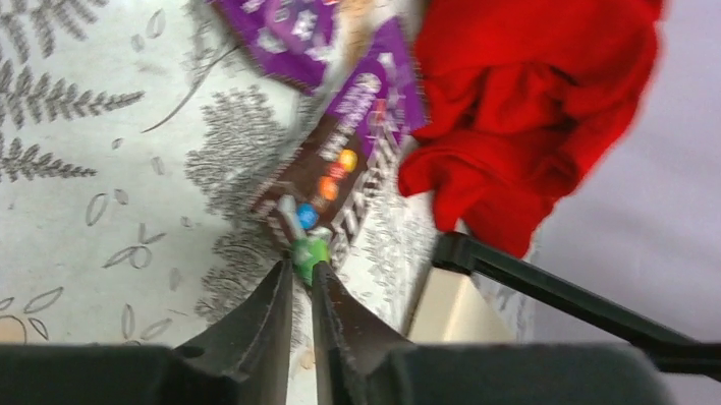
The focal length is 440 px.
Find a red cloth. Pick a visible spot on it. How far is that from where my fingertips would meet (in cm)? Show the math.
Where the fingertips would meet: pixel (301, 271), depth ≈ 14.9 cm
Red cloth: pixel (538, 44), depth ≈ 20.1 cm
Ahead = object depth − fingertip depth = 20.1 − 14.9 = 5.2 cm
Right of the fingertips ≈ 10.9 cm
Down from the fingertips ≈ -9.8 cm
Total distance = √(ahead² + right² + down²) = √(5.2² + 10.9² + (-9.8)²) = 15.6 cm
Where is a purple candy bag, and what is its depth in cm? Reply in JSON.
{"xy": [273, 2], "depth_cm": 14.7}
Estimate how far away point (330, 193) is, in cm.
16.4
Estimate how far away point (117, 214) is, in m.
0.132
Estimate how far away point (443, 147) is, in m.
0.239
